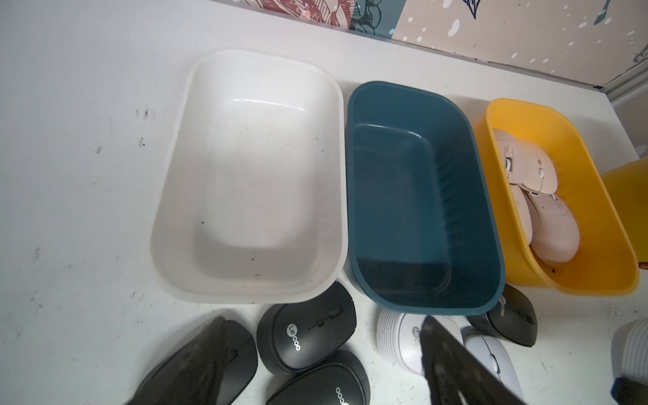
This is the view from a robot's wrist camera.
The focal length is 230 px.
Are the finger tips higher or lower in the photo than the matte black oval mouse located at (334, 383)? In the photo, the finger tips appear higher than the matte black oval mouse located at (334, 383).
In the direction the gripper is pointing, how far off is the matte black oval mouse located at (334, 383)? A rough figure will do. 4 centimeters.
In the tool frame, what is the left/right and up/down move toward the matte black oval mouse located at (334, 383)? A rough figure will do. Go 1 centimeter to the right and 13 centimeters down.
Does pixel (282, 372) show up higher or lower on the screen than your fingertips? Pixel (282, 372) is lower in the image.
